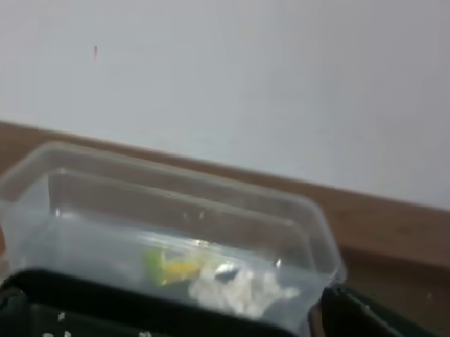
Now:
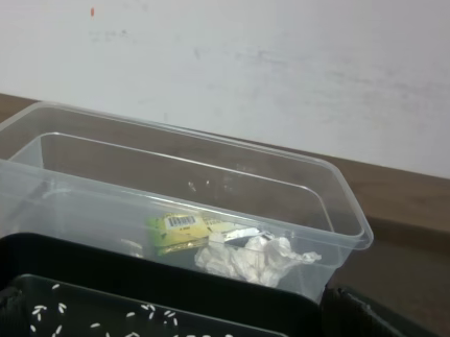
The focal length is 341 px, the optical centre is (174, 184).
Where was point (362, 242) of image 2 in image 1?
[335, 280]
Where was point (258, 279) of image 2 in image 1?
[245, 310]
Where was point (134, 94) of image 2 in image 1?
[133, 125]
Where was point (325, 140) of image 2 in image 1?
[313, 170]
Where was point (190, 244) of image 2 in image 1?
[183, 277]
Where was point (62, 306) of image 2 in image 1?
[67, 333]
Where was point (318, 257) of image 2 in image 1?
[297, 293]
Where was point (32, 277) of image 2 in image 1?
[40, 306]
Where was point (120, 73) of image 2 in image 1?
[120, 106]
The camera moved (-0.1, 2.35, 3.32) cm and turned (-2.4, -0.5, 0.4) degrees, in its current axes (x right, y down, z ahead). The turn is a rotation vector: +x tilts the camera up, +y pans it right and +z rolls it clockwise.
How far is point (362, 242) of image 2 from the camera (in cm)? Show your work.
Match in image 1: (335, 280)
Lens distortion: small
Without the rotation = (335, 280) rotated by (2.4, 0.5, -0.4) degrees = (338, 264)
Parallax in x = 338 - 362 = -24 px
Pixels from centre = 338 - 174 = 164 px
Depth = (focal length × move right - pixels from centre × move ahead) / parallax = (341 × (-0.1) - 164 × 3.32) / (-24) = (-34.1 - 544.48) / (-24) = -578.58 / (-24) = 24.1 cm
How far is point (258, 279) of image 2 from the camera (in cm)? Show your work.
Match in image 1: (245, 310)
Lens distortion: small
Without the rotation = (245, 310) rotated by (2.4, 0.5, -0.4) degrees = (248, 294)
Parallax in y = 294 - 279 = 15 px
Pixels from centre = 294 - 184 = 110 px
Depth = (focal length × move down - pixels from centre × move ahead) / parallax = (341 × 2.35 - 110 × 3.32) / 15 = (801.35 - 365.2) / 15 = 436.15 / 15 = 29.1 cm
